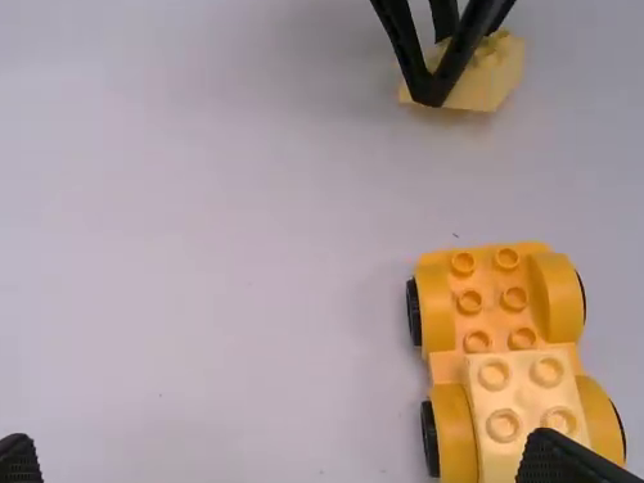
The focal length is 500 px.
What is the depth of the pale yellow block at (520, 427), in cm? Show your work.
Actual span ≈ 3.3 cm
Opposite edges: (476, 434), (585, 419)
Span in pixels = √((585 − 476)² + (434 − 419)²) = 110 px
Depth = focal length × actual span ÷ span in pixels = 500 × 3.3 ÷ 110 = 15.0 cm
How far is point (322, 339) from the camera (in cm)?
21.8
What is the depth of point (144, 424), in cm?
21.9
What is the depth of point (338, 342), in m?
0.216
